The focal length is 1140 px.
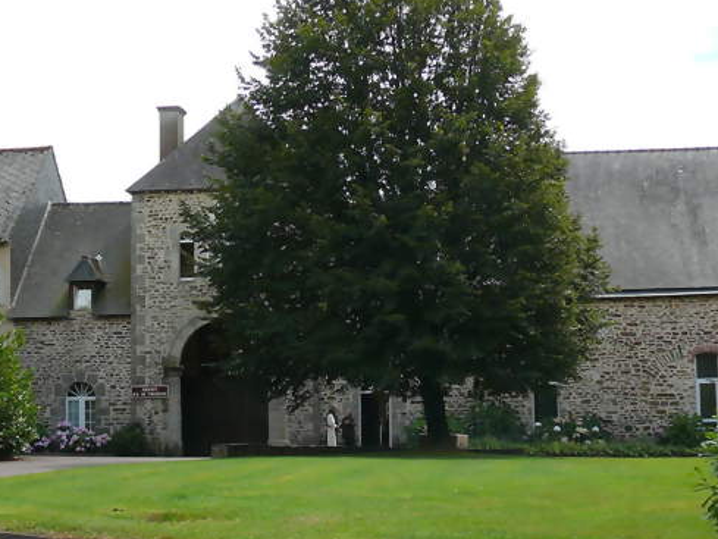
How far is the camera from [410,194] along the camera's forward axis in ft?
77.1

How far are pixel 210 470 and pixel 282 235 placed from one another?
818 centimetres

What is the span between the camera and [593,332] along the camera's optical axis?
2684 centimetres

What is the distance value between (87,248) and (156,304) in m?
3.94

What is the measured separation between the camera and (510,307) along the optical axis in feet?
75.2

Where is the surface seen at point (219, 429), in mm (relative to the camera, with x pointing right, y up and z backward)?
(-4343, -4983, -35230)

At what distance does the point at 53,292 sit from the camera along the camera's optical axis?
3501 centimetres

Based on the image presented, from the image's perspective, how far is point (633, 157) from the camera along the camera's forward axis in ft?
118

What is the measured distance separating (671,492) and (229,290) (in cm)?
1368

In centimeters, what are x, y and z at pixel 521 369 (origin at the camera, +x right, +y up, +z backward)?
(348, -213, -2436)

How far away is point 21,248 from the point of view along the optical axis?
3614 centimetres

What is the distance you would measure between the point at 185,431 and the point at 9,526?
23.1m

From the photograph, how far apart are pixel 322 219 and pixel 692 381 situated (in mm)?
13579

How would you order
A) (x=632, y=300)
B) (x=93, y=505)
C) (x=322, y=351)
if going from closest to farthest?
1. (x=93, y=505)
2. (x=322, y=351)
3. (x=632, y=300)

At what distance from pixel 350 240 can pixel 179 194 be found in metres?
11.4

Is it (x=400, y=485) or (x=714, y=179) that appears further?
(x=714, y=179)

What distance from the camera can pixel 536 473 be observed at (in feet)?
54.6

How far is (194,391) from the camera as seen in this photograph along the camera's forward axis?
3521cm

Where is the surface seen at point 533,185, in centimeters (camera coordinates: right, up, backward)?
(366, 175, -2402)

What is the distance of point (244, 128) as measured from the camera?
85.3 ft

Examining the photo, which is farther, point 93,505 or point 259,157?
point 259,157

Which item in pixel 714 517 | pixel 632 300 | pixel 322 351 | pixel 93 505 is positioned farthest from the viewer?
pixel 632 300

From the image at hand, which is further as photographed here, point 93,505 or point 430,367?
point 430,367
